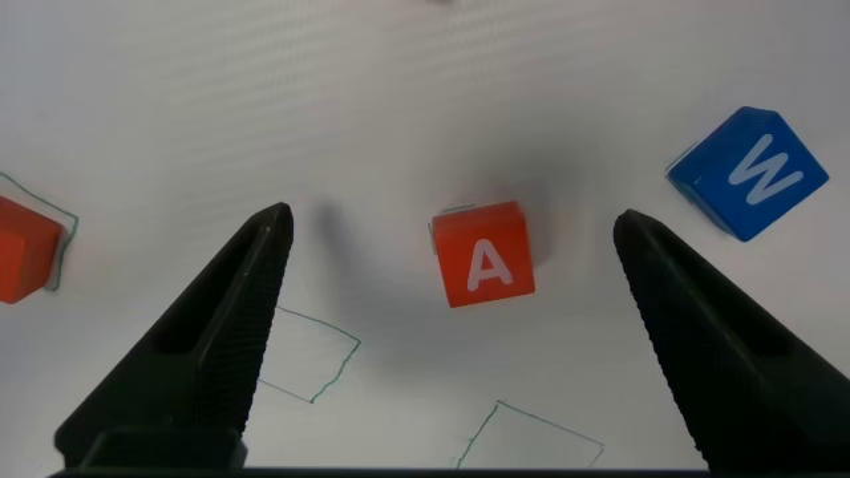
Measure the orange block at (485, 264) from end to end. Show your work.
Physical size: about 3.1 cm
Edges: (475, 209), (492, 299)
Size in pixels = sqrt((492 - 475)^2 + (299 - 209)^2) = 92 px
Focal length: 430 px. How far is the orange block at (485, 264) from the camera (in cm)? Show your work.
Distance = focal length * physical size / size in pixels = 430 * 3.1 / 92 = 14.5 cm
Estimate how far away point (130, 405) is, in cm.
6.6
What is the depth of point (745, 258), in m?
0.155
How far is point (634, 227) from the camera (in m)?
0.112
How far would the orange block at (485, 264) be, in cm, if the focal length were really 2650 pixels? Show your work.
Distance = focal length * physical size / size in pixels = 2650 * 3.1 / 92 = 89.3 cm
